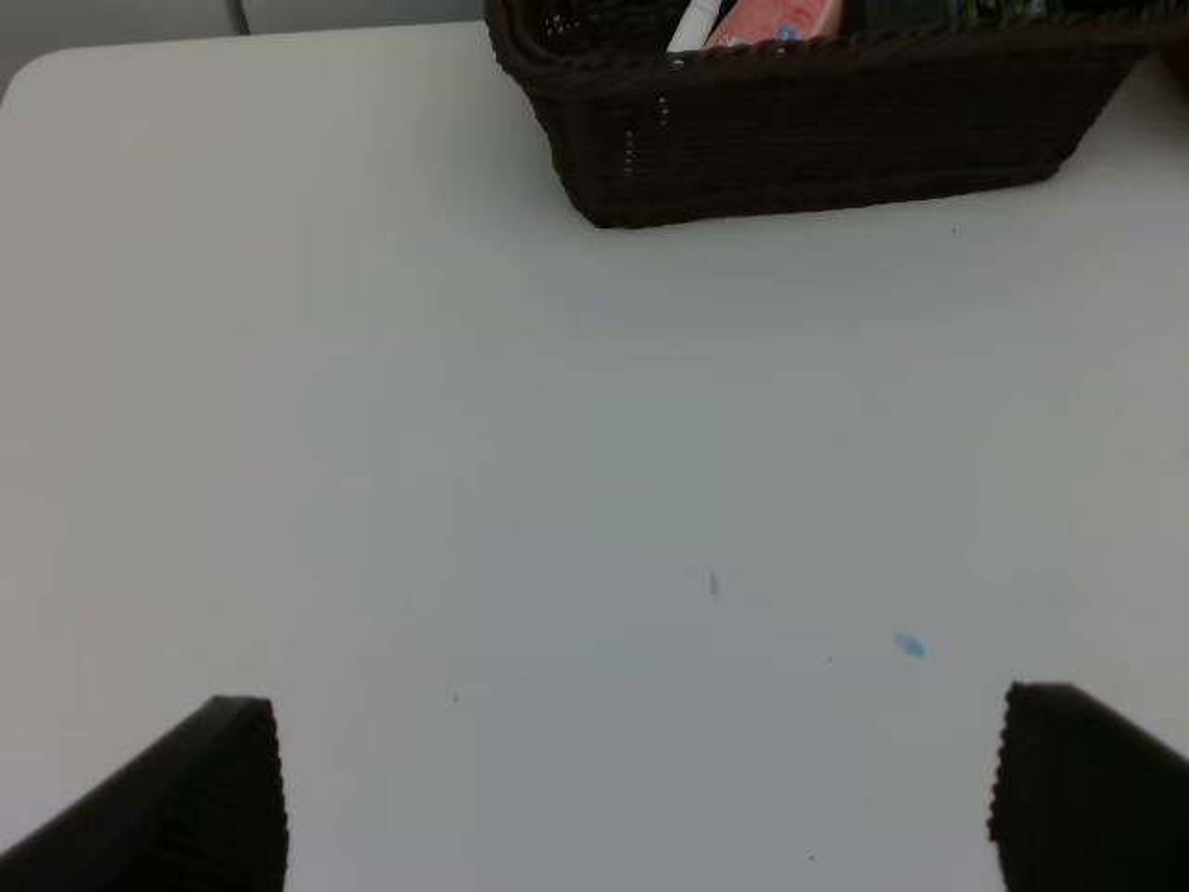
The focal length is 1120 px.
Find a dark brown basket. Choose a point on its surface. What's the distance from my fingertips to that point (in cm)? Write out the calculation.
Where the fingertips would meet: at (635, 727), depth ≈ 12.4 cm
Dark brown basket: at (816, 138), depth ≈ 50.2 cm
Forward = object depth - fingertip depth = 50.2 - 12.4 = 37.8 cm
Right of the fingertips ≈ 9.0 cm
Down from the fingertips ≈ -16.9 cm
Distance = √(forward² + right² + down²) = √(37.8² + 9.0² + (-16.9)²) = 42.4 cm
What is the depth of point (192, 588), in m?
0.446
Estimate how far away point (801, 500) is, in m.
0.461
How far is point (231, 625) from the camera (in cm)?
43.6
